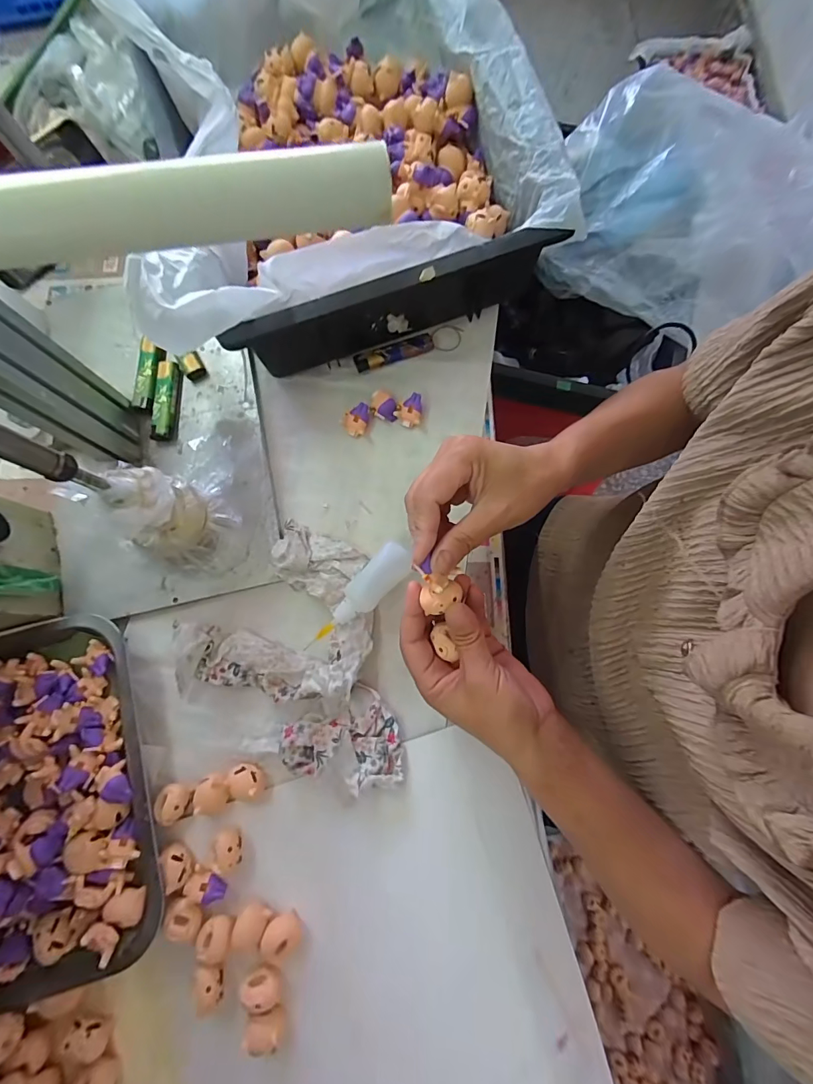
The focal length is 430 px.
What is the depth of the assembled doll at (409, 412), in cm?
41.2
